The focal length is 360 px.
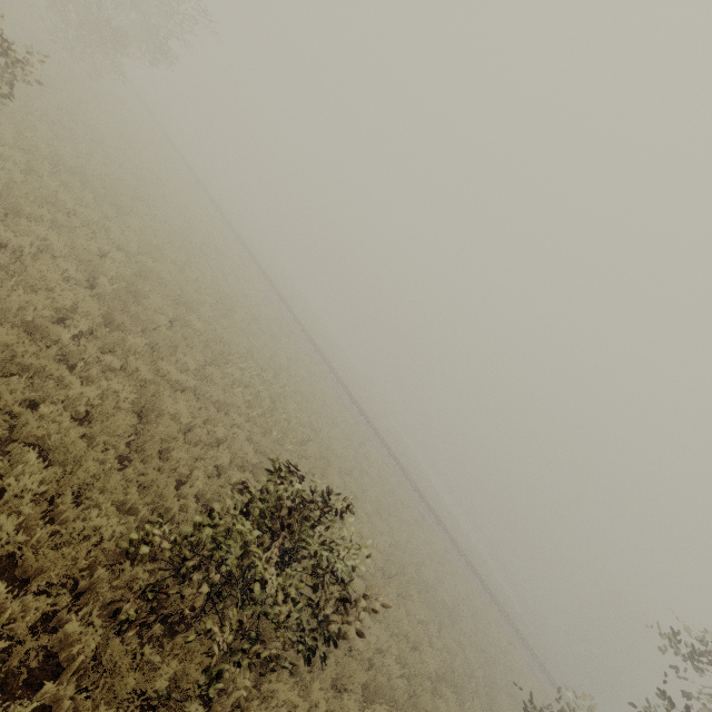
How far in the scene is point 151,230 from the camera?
45.5ft

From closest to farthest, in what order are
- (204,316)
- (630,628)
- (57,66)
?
1. (204,316)
2. (57,66)
3. (630,628)

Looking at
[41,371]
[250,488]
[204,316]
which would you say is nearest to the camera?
[250,488]

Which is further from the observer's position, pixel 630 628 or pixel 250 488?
pixel 630 628

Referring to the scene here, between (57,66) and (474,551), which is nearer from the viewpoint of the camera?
(57,66)

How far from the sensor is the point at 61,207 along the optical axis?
9.95 meters

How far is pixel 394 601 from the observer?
12.8m

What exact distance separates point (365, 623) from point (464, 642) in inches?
390

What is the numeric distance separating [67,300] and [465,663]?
61.4ft

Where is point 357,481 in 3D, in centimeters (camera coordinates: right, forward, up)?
(8, 1781, -626)

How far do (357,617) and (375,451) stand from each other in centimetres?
2203

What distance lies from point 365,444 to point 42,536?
20709mm

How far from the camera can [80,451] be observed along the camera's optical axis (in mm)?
5426

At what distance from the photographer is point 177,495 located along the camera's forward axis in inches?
281

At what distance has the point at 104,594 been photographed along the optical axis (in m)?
4.65

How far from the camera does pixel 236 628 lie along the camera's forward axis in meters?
5.12

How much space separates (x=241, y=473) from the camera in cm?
928

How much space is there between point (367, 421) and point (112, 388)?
80.1ft

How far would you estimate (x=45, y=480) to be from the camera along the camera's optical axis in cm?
495

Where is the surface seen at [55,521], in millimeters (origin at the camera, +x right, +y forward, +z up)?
(-4233, 5008, -2324)

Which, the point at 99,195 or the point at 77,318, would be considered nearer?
the point at 77,318

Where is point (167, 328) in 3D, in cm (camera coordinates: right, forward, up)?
(-608, 1148, 88)
